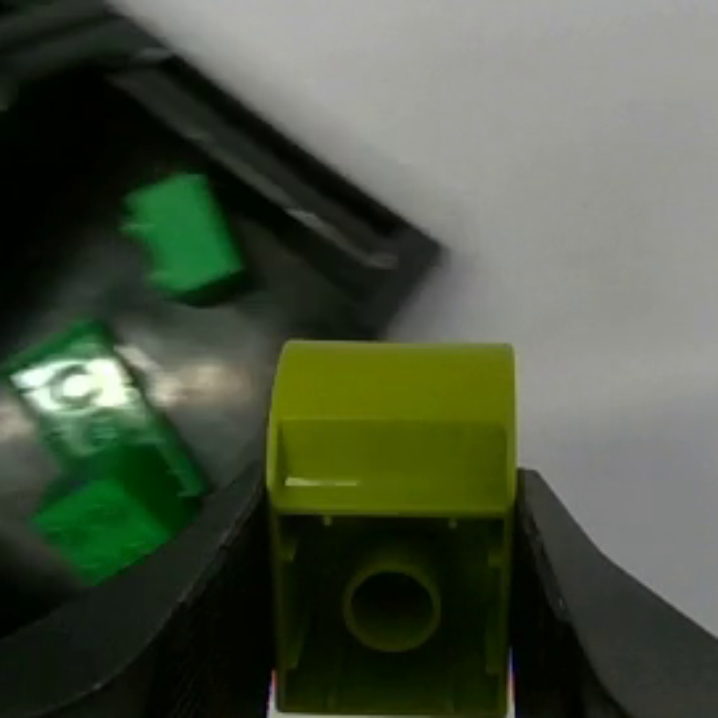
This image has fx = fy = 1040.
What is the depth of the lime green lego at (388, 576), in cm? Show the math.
Real size ≈ 4.8 cm
Edge pixels: (385, 714), (395, 345)
Size in pixels = √((395 − 385)² + (714 − 345)²) = 369 px
Distance from the camera = focal length × real size / size in pixels = 1040 × 4.8 / 369 = 13.5 cm
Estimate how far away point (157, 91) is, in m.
0.295
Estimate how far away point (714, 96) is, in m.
0.350
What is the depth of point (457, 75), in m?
0.343
